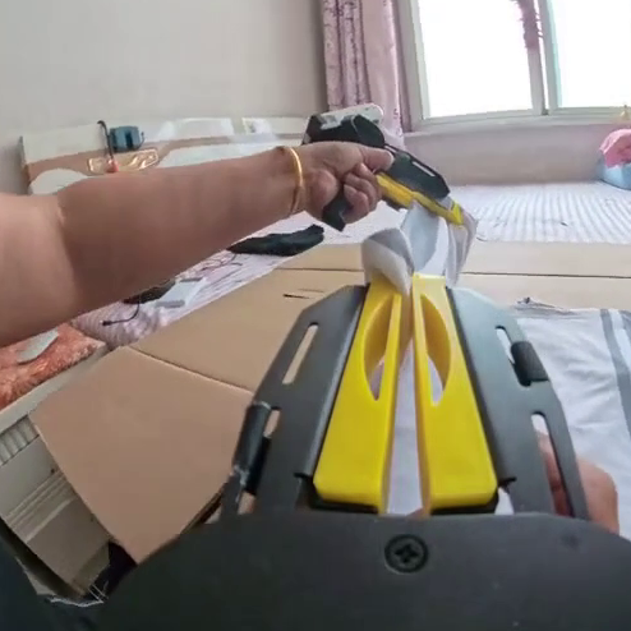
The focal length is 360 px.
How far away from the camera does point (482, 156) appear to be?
8.557 feet

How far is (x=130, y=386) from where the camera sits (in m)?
0.730

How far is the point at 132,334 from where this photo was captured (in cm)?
110.3

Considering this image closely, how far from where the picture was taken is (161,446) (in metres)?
0.533

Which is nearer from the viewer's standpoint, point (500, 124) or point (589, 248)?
point (589, 248)

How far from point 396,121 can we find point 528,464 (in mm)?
3241

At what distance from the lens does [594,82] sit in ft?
6.701

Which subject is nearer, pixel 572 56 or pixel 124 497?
pixel 124 497

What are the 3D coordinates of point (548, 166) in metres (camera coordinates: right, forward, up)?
(1.869, 2.329, 1.217)

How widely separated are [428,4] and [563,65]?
4.766 feet

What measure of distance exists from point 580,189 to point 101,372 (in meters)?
2.666

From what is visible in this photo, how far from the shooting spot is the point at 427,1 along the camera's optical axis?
98.26 inches

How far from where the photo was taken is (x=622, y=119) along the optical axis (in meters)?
1.830

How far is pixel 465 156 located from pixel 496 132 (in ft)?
1.130

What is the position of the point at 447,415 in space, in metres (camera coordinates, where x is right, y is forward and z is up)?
(0.027, 0.071, -0.022)

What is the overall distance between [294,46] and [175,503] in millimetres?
3346

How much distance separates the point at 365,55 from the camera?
102.43 inches

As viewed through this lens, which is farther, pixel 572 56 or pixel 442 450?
pixel 572 56

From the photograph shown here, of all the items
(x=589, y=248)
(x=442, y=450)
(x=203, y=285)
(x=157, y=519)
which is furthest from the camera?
(x=203, y=285)

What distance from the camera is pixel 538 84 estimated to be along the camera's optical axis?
2.308m

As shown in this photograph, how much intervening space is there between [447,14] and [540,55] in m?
0.994

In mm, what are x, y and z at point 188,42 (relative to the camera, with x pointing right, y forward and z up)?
(-915, 1831, 1651)

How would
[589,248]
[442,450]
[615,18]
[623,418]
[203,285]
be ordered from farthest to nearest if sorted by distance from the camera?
1. [615,18]
2. [203,285]
3. [589,248]
4. [623,418]
5. [442,450]
